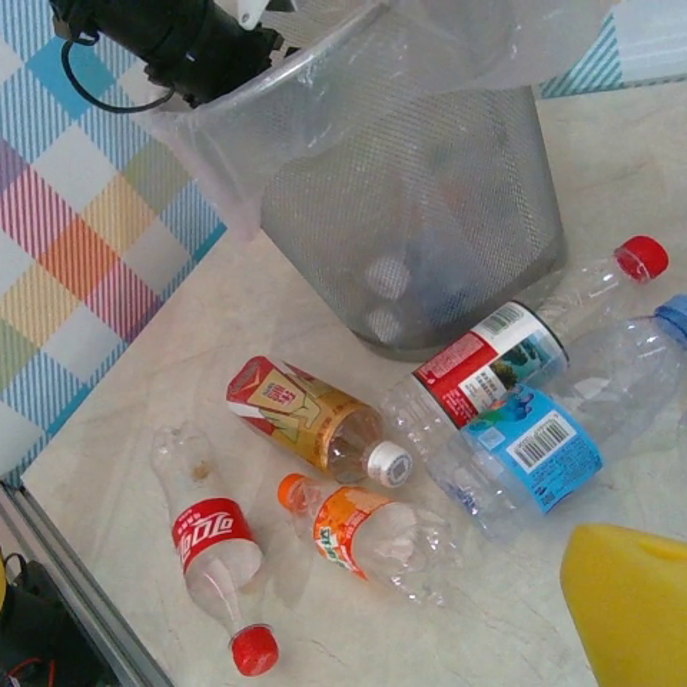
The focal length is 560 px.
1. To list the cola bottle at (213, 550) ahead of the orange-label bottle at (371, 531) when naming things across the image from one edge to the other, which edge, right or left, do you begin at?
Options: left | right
left
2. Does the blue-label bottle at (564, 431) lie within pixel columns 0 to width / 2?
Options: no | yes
no
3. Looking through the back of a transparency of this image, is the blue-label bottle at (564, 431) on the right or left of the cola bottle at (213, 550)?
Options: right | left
left
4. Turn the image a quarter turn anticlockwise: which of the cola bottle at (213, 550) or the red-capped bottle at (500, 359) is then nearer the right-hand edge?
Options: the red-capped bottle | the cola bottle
the cola bottle
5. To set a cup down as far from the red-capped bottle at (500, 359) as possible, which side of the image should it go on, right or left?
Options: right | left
left
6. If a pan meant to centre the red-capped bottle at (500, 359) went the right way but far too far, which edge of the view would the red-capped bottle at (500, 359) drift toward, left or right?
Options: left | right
left
